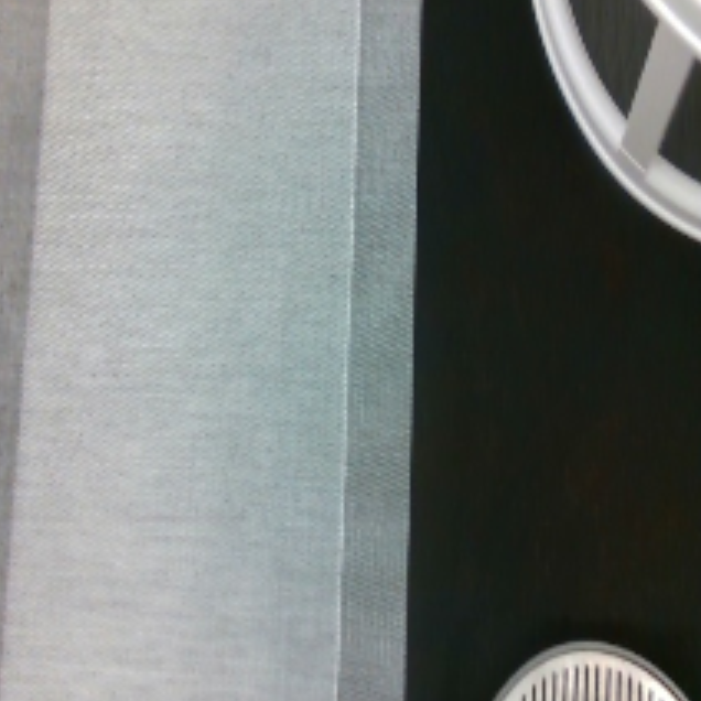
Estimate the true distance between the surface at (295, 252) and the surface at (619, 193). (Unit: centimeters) Approx. 20.8 centimeters.
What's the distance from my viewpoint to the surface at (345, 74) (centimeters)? Approx. 54.8 centimeters.
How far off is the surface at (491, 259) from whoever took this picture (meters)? Approx. 0.516 meters.
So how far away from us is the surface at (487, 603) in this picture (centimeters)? Approx. 49.2 centimeters.
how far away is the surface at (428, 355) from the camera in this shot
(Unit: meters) Approx. 0.516 meters.
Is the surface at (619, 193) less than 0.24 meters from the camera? No.
